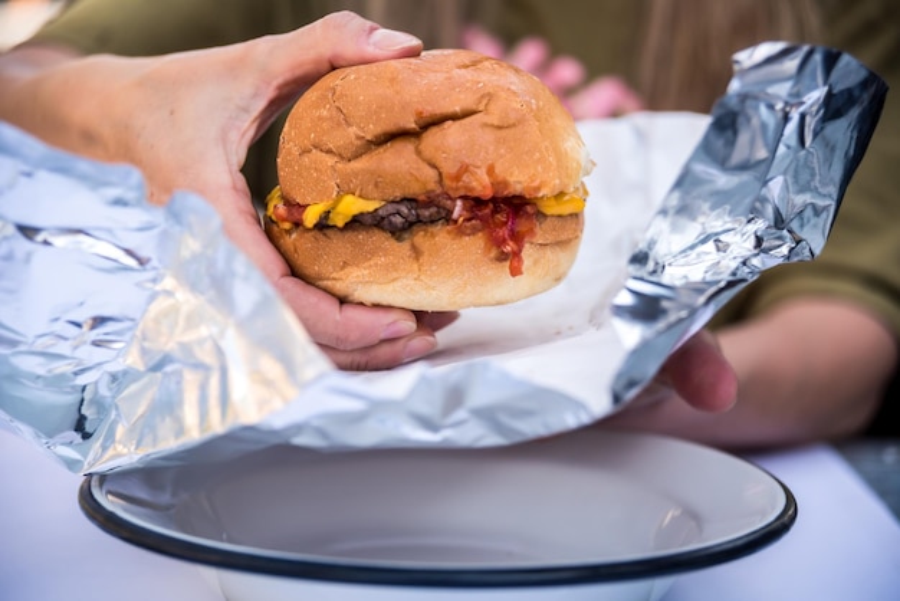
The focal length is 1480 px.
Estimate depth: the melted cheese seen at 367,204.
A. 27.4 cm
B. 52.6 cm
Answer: B. 52.6 cm
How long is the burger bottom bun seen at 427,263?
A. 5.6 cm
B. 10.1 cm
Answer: B. 10.1 cm
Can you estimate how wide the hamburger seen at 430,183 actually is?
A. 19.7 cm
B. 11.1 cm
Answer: B. 11.1 cm
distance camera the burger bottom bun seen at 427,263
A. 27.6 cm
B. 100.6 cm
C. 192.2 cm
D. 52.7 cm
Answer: D. 52.7 cm
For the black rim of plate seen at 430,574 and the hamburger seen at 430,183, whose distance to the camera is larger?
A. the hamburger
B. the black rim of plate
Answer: A. the hamburger
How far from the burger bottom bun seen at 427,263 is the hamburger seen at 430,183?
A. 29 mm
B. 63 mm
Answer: A. 29 mm
